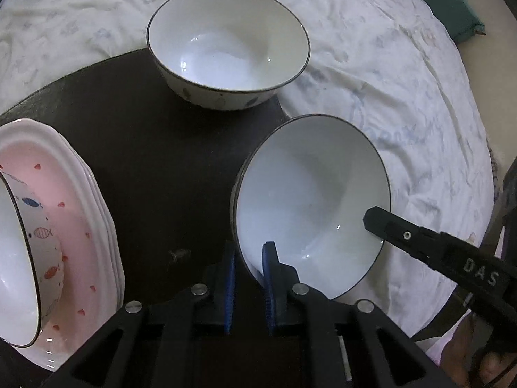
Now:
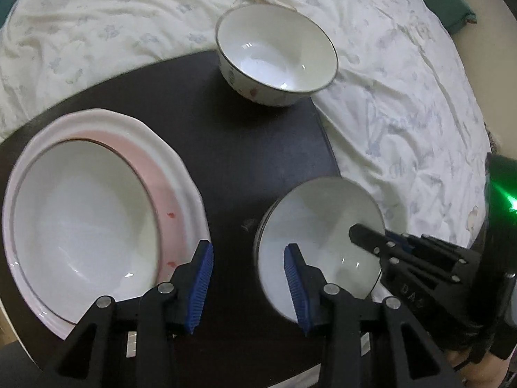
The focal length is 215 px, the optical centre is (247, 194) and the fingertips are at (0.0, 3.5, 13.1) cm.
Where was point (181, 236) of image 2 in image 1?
[94, 264]
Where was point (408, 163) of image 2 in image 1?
[399, 186]
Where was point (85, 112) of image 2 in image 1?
[16, 123]
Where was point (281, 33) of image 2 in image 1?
[245, 21]
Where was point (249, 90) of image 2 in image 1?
[183, 92]
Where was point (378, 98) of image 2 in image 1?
[368, 105]
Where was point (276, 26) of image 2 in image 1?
[238, 12]
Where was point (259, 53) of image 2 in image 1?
[216, 46]
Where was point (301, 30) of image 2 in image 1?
[267, 14]
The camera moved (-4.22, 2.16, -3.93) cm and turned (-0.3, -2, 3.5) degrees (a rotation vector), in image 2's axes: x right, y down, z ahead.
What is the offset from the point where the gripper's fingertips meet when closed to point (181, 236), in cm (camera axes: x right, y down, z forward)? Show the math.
Same point in image 1: (94, 264)
Lens distortion: too large to triangulate
Depth ~ 14.5 cm
Right of the camera ~ -4.7 cm
Down from the camera ~ 3.0 cm
From the fingertips = (right, down, depth) - fingertips = (-4.7, 3.0, 14.5) - (0.0, 3.5, 13.1) = (-4.7, -0.5, 1.4) cm
Between the fingers? no
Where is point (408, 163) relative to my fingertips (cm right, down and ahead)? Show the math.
Same point in image 1: (399, 186)
Lens distortion: too large to triangulate
Depth ~ 21.5 cm
Right of the camera ~ 20.4 cm
Down from the camera ~ -4.0 cm
From the fingertips = (right, down, depth) - fingertips = (20.4, -4.0, 21.5) - (0.0, 3.5, 13.1) = (20.4, -7.5, 8.4) cm
Between the fingers? no
